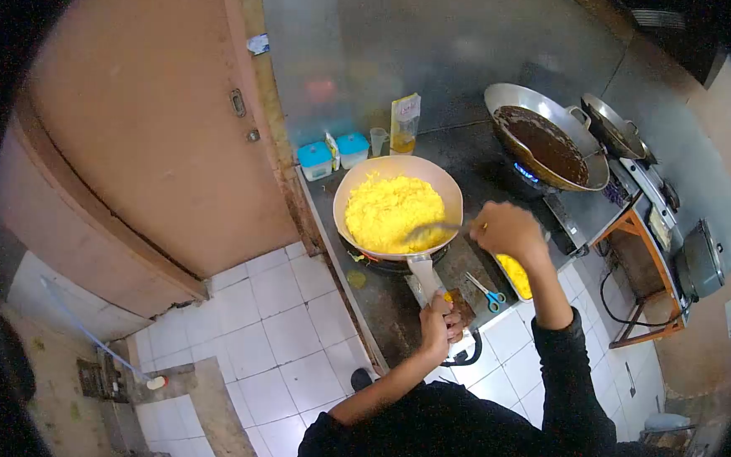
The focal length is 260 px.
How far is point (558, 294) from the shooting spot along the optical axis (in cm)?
25.8

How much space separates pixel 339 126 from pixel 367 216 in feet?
1.38

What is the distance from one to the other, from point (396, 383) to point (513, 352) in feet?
4.41

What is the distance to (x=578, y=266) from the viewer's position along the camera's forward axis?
1.48 meters

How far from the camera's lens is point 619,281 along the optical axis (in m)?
1.38

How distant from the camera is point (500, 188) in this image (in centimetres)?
87.1

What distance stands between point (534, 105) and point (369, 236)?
847 mm

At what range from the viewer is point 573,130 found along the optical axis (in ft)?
2.48

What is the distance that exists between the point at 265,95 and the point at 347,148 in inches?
13.39

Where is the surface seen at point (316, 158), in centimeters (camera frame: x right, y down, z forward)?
(-16.1, -22.9, 81.6)

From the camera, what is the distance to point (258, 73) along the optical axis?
576 mm

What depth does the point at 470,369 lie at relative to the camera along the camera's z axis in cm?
127.3

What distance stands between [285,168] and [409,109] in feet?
1.59

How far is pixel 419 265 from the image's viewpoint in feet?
1.61

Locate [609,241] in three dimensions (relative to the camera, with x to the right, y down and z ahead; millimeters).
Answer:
(2379, 85, 1656)

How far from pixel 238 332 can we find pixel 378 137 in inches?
52.62

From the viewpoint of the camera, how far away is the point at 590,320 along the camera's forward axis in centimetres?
127.2

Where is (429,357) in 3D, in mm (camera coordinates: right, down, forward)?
(98, 203, 359)
